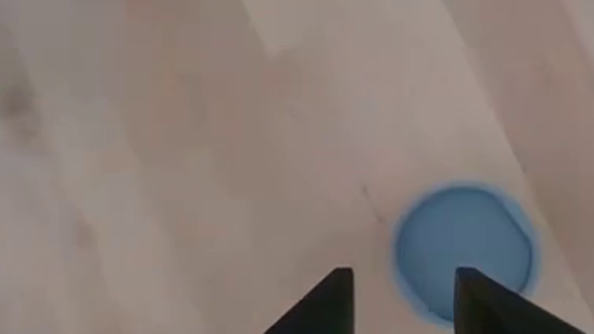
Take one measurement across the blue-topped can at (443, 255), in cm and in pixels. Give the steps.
Physical size ≈ 6.3 cm
Edges: (397, 276), (526, 219)
Size in pixels = √((526 − 397)² + (276 − 219)²) = 141 px
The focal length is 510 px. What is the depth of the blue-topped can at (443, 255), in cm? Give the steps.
Depth = focal length × physical size ÷ size in pixels = 510 × 6.3 ÷ 141 = 22.8 cm
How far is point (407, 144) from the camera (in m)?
0.26
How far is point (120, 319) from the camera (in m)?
0.30
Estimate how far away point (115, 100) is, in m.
0.29
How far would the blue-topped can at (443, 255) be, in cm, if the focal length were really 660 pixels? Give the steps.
Depth = focal length × physical size ÷ size in pixels = 660 × 6.3 ÷ 141 = 29.5 cm
